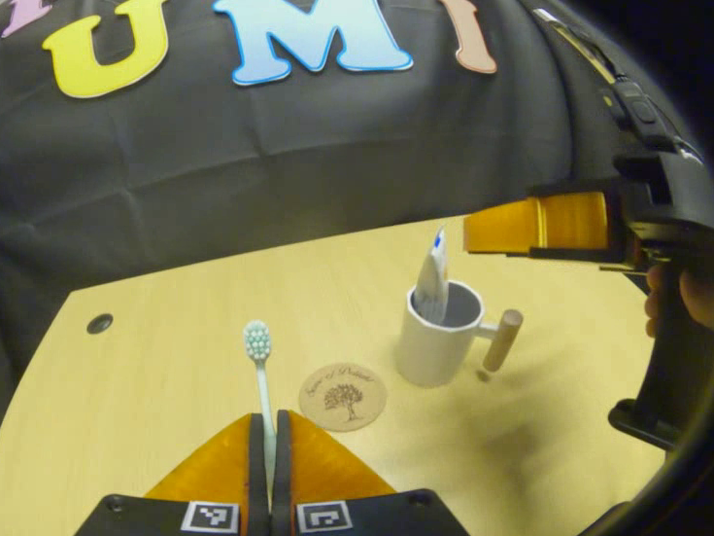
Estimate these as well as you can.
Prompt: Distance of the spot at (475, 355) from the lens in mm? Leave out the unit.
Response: 393

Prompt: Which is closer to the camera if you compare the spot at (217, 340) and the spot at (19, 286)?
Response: spot at (217, 340)

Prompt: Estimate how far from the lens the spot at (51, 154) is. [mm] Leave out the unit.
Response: 428

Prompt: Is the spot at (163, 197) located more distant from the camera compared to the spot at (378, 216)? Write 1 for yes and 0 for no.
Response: 0

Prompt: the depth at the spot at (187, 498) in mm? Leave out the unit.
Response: 54

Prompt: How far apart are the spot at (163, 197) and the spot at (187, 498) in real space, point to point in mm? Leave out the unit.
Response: 713

